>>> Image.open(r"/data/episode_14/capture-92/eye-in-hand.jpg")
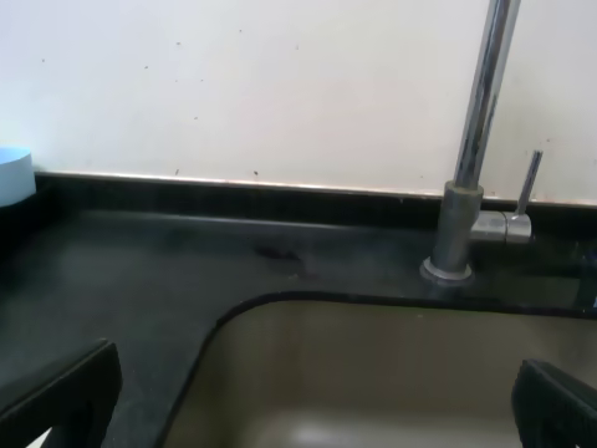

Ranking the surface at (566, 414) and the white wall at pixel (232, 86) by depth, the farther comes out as the white wall at pixel (232, 86).
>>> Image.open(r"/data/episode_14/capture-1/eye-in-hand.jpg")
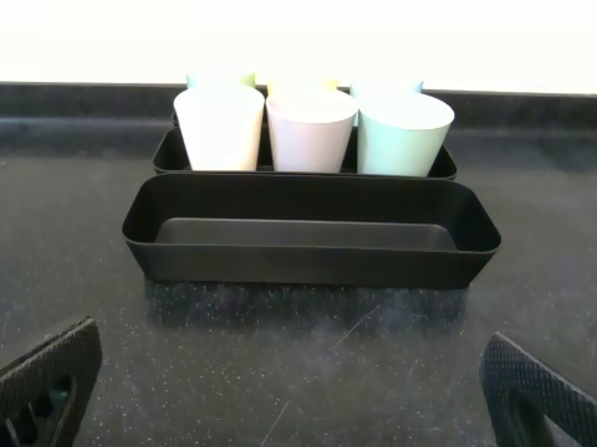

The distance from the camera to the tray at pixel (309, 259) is 27 centimetres.
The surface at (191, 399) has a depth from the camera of 22 centimetres.
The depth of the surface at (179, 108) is 34 centimetres.
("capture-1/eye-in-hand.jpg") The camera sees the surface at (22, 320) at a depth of 26 centimetres.
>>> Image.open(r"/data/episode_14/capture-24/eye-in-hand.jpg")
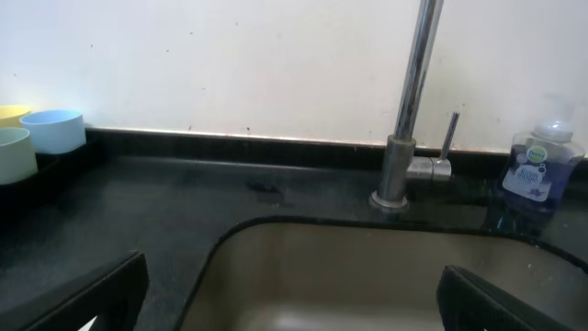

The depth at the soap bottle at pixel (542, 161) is 42 centimetres.
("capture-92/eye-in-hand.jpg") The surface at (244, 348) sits 38 centimetres from the camera.
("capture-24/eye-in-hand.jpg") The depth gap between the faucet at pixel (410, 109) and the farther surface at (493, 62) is 7 centimetres.
